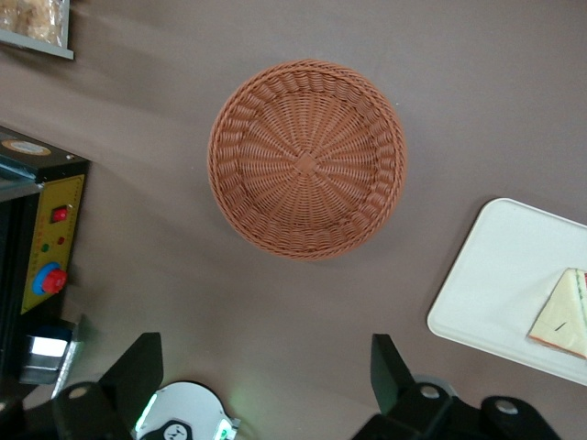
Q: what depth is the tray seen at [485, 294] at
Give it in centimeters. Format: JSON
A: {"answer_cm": 61.4}
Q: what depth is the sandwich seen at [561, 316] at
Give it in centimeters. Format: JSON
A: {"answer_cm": 60.0}
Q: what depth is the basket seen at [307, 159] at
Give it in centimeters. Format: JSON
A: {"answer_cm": 56.1}
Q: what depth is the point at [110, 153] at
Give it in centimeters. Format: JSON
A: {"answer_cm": 60.0}
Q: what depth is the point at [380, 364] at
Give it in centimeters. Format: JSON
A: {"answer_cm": 13.0}
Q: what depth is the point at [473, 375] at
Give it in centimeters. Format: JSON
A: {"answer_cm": 66.1}
